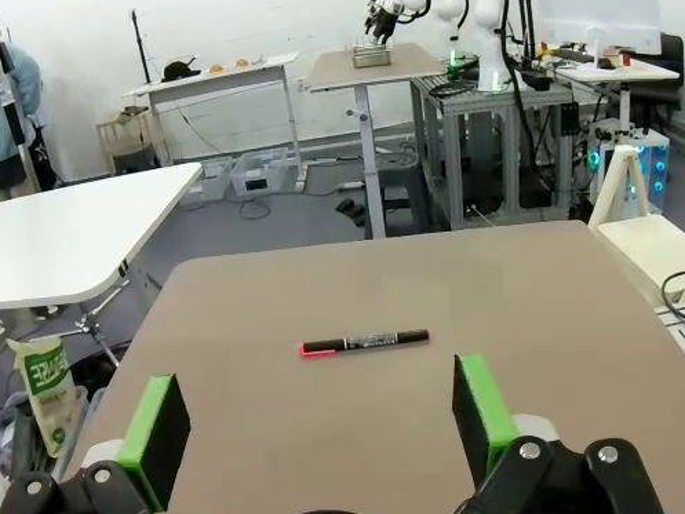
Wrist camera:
What's farther from the viewpoint: the marker at (363,342) or the surface at (567,11)?

the surface at (567,11)

In the actual world, the surface at (567,11) is how far from the marker at (363,342)?

~2.18 m

Work out how far the surface at (80,378) is from the camera's viewpoint.

~1.82 m

Determine whether the surface at (263,174) is positioned at a distance of less than 1.7 m from the camera. Write 1 for yes and 0 for no.

0

